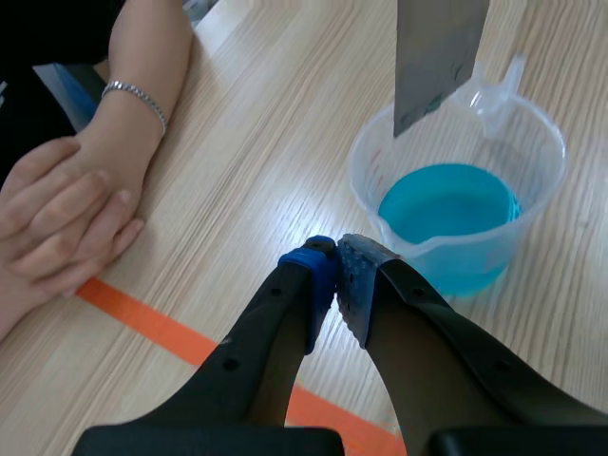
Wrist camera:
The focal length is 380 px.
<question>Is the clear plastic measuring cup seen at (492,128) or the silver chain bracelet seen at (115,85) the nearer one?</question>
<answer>The clear plastic measuring cup sits closer.</answer>
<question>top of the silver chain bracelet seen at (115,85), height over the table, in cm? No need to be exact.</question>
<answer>Its top is 6 centimetres up.</answer>
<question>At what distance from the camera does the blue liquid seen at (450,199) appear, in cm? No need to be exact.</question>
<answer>23 centimetres.</answer>
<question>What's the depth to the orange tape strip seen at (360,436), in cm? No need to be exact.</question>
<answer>Its depth is about 20 centimetres.</answer>
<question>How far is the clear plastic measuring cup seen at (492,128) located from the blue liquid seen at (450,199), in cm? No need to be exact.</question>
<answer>I get 5 centimetres.</answer>
